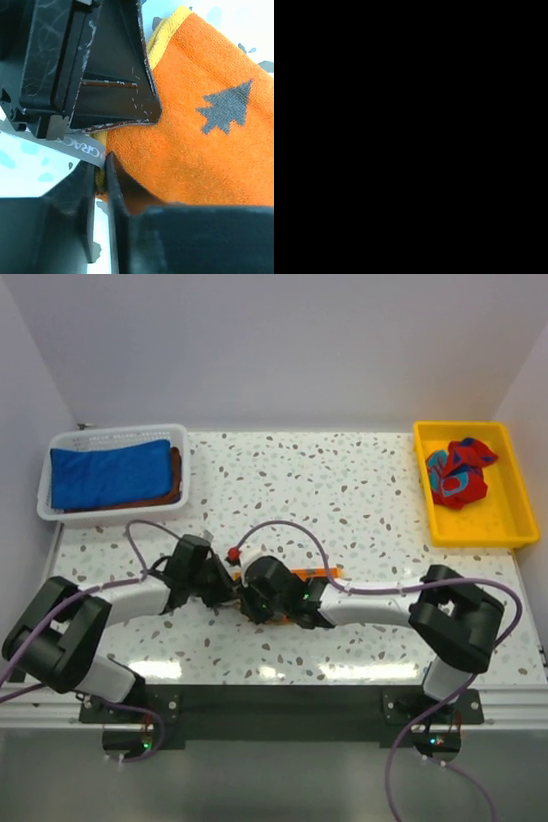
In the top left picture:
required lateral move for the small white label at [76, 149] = left
